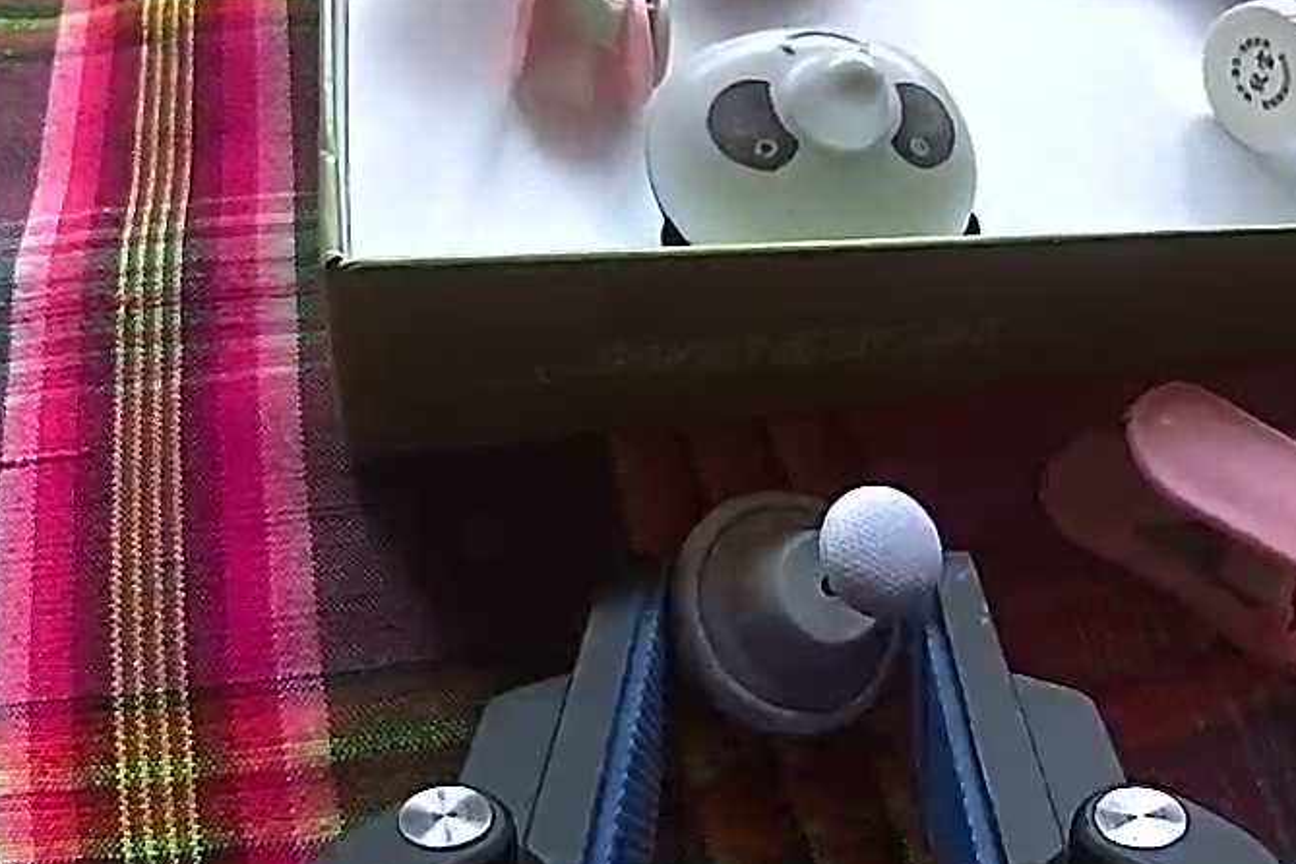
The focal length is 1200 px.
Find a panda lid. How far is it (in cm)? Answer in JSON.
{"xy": [808, 128], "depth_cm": 15.0}
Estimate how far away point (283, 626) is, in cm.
11.7
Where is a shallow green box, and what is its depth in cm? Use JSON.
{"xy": [979, 330], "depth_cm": 13.9}
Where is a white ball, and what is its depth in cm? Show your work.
Pixel: (878, 543)
Edges: (822, 524), (938, 577)
Apparent span = √((938 - 822)² + (577 - 524)²) = 128 px
Physical span ≈ 1.2 cm
Depth = focal length · physical span / apparent span = 1200 · 1.2 / 128 = 11.2 cm
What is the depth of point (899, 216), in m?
0.152
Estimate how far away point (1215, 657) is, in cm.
14.0
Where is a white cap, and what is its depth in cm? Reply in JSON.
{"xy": [1281, 66], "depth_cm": 19.2}
